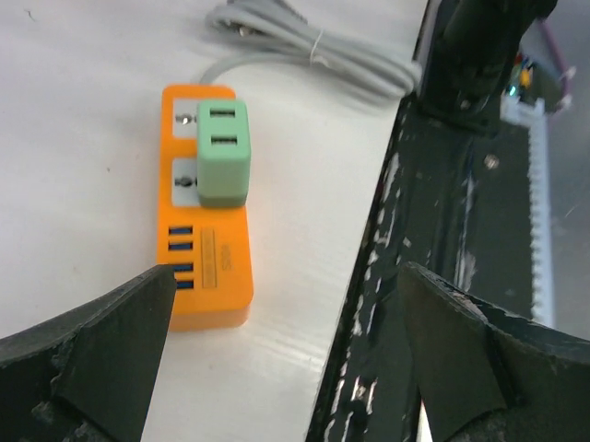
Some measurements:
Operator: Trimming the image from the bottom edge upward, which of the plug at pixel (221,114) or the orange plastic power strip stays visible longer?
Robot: the plug
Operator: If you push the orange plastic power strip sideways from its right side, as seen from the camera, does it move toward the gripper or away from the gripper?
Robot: away from the gripper
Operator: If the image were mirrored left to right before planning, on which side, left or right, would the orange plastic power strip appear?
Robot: right
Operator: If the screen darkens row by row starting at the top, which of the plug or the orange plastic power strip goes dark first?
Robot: the plug
